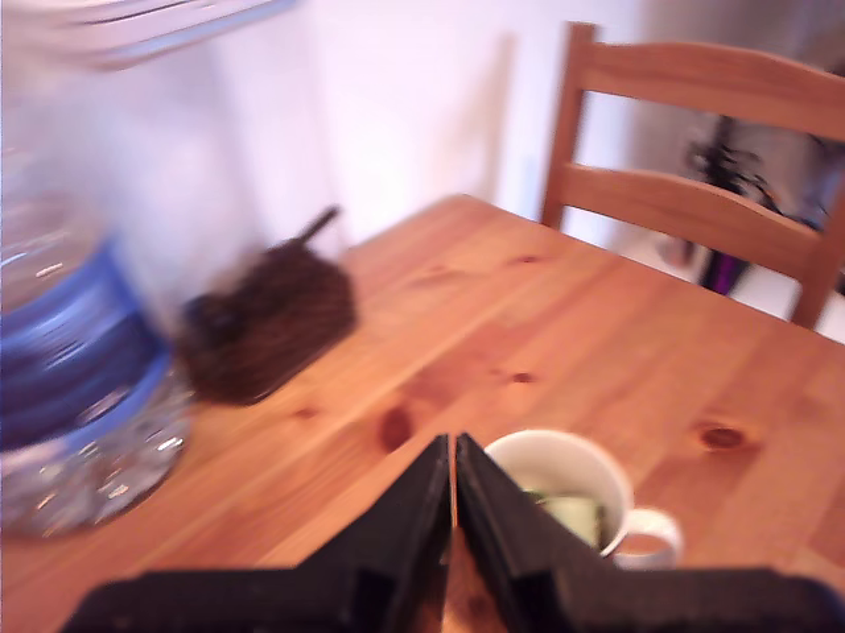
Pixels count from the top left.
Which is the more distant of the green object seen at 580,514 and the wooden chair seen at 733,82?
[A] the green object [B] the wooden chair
[B]
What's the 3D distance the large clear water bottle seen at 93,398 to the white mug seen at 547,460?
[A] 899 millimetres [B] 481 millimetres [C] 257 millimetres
[C]
